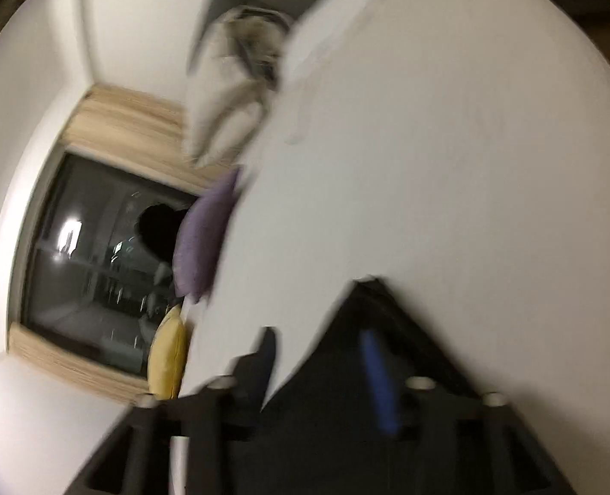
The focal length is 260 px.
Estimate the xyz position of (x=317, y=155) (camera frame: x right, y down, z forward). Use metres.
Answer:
(0.015, -0.117, 0.321)

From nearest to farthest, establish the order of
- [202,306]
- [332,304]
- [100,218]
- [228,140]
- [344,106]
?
[332,304] → [344,106] → [202,306] → [228,140] → [100,218]

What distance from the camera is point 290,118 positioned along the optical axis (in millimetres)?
579

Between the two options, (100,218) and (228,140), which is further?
(100,218)

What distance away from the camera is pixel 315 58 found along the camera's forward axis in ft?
2.285

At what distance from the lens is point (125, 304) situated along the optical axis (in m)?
2.368

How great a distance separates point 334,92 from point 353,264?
31.9cm

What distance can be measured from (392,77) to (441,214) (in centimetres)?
19.1

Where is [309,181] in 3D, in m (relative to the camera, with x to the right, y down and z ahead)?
(0.005, -0.081, 0.314)

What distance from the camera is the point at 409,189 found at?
0.156 meters

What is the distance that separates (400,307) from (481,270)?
0.048 m

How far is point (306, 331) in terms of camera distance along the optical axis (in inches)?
7.98

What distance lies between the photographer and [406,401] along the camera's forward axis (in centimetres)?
6.5

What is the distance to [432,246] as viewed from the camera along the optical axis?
126 mm

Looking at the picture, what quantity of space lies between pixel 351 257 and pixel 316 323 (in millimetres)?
56

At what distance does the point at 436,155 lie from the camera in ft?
0.468

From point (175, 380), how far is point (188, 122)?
3.949 ft

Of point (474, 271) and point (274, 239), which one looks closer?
point (474, 271)

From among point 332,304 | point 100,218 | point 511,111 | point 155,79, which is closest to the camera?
point 511,111

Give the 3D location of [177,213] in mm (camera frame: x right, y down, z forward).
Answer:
(-994, -276, 1889)

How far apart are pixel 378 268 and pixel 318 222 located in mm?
105

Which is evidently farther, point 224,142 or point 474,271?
point 224,142

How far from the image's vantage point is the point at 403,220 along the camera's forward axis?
0.152m
